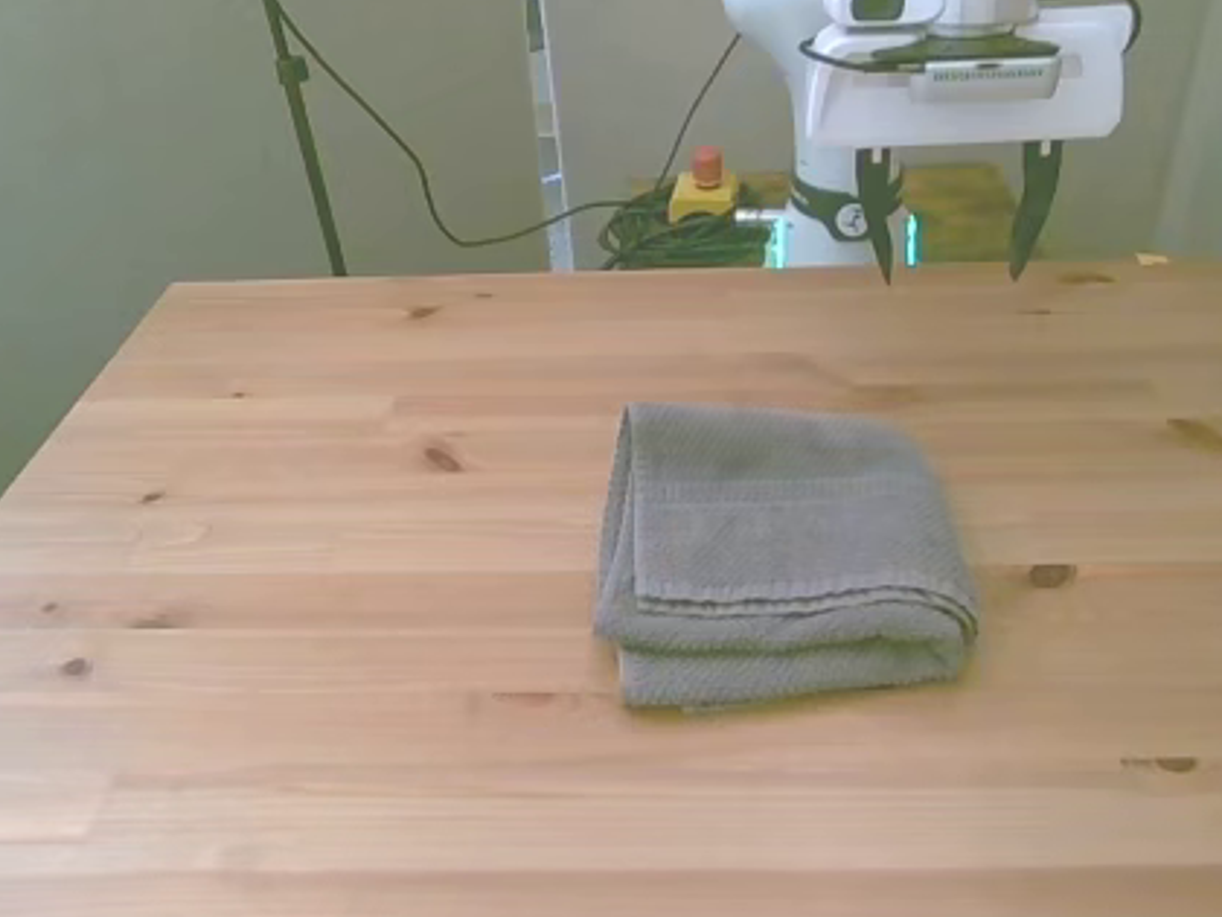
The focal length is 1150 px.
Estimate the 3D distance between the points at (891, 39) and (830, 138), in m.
0.07
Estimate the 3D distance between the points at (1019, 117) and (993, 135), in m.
0.02
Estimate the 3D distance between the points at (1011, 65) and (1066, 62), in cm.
3.3
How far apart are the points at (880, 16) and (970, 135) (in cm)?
10.1
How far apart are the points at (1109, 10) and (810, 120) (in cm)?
19.2
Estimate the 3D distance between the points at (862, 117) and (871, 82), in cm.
2.2
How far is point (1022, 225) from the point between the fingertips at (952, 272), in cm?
5.6
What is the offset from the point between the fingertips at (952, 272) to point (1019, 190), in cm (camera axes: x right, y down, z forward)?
3.6, -5.1, -3.2
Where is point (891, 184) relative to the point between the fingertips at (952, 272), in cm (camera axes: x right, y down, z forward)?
-4.9, -5.4, -3.8
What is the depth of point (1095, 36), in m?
0.69
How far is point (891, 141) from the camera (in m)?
0.73
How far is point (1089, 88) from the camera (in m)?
0.71
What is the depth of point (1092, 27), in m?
0.69
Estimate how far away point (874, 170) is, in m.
0.74
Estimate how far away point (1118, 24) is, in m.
0.69
